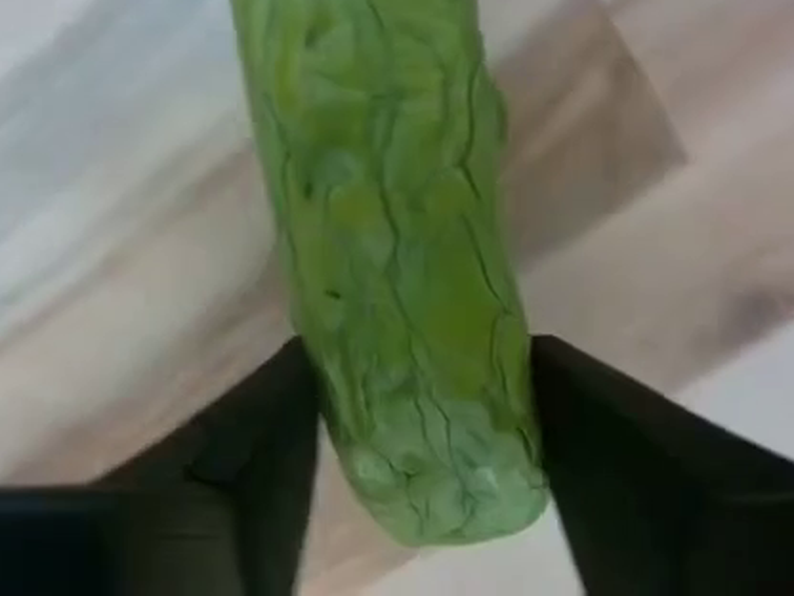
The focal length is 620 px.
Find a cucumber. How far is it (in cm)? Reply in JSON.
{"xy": [373, 92], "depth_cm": 8.4}
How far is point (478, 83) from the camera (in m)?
0.088
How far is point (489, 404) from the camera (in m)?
0.094
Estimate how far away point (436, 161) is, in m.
0.086
